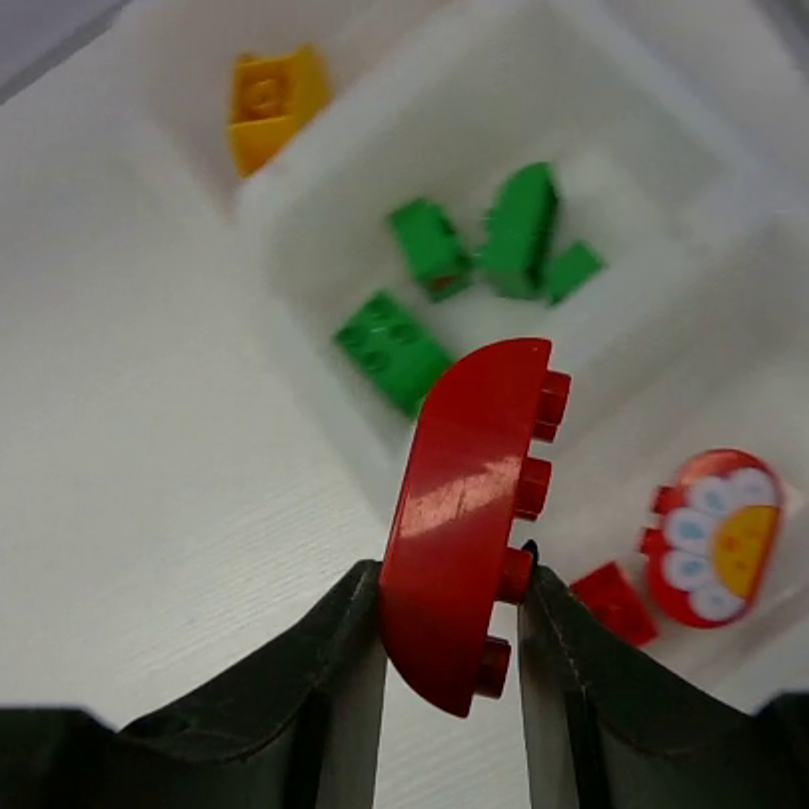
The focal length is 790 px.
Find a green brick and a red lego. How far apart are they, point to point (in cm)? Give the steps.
Green brick: at (388, 344), depth ~ 32.2 cm
Red lego: at (472, 478), depth ~ 12.6 cm
Offset across the image ~ 6.0 cm
Depth offset = 32.2 - 12.6 = 19.6 cm
Straight-line distance = sqrt(offset across the image**2 + depth offset**2) = sqrt(6.0**2 + 19.6**2) = 20.5 cm
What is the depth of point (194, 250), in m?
0.40
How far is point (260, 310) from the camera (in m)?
0.33
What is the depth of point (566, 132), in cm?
33.4
